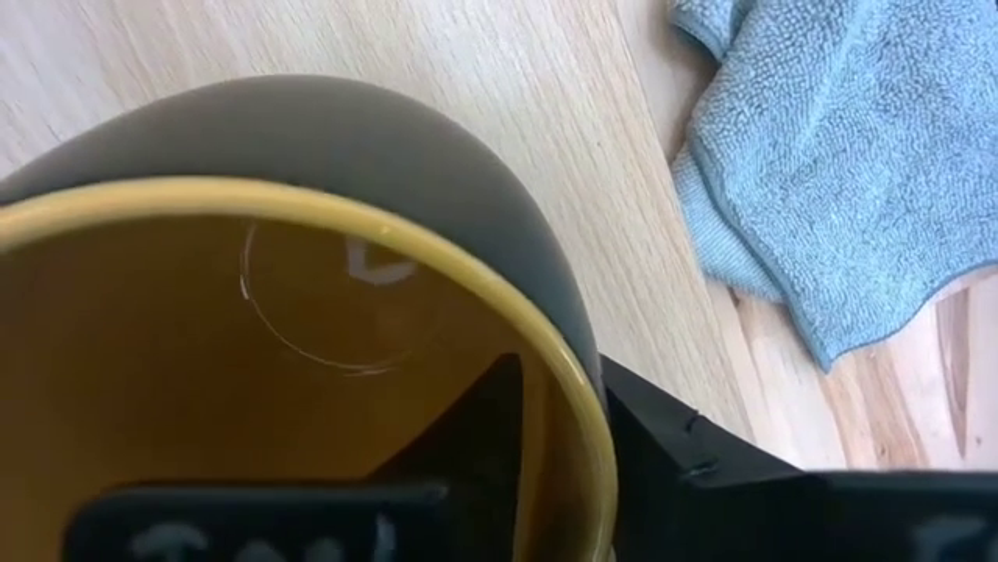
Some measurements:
Prompt: How far from the tips of my gripper is the grey-blue cloth at pixel <844, 156>? (in centimeters) Digits only.
Response: 19.3

Prompt: teleop check: sideways distance from claw to the matt dark mug at pixel <390, 172>? (in centimeters)
Response: left by 2.5

Prompt: What's the distance to the matt dark mug at pixel <390, 172> from the camera position? (in centimeters) Digits only.
Response: 6.5

